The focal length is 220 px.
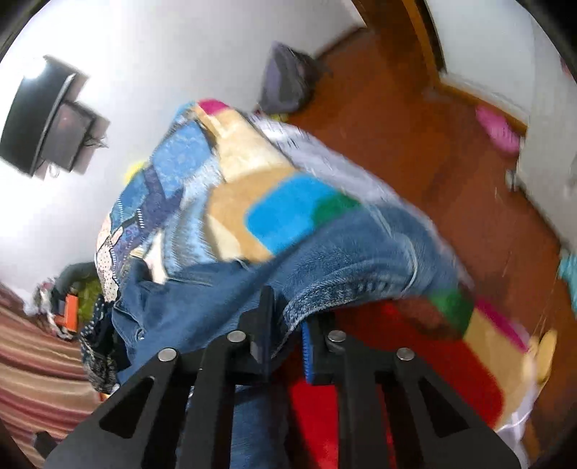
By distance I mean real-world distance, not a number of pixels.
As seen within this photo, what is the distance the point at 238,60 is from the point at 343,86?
0.70 m

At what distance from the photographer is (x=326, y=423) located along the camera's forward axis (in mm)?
98

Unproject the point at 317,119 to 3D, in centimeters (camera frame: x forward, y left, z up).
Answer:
(105.9, -19.1, 63.8)

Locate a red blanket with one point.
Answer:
(432,364)

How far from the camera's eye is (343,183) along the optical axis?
1.320 feet

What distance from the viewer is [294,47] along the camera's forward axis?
115.6 cm

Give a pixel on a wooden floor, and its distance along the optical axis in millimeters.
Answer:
(415, 119), 718 millimeters

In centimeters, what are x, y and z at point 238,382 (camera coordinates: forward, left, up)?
(6.6, 1.5, -5.1)

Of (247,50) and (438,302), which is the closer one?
(438,302)

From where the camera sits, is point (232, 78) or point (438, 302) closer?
point (438, 302)

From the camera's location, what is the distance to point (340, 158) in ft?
1.56

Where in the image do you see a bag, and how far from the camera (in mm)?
(289, 79), 1029 mm

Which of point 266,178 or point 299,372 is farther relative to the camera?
point 266,178

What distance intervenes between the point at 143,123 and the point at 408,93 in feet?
4.92

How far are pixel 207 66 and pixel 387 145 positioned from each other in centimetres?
115.7

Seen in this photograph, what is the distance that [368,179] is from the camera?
424mm

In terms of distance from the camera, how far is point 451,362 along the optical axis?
0.09 metres

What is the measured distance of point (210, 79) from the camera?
109.3 cm

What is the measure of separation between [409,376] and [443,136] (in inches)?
36.64

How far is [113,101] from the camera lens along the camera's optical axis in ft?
2.79
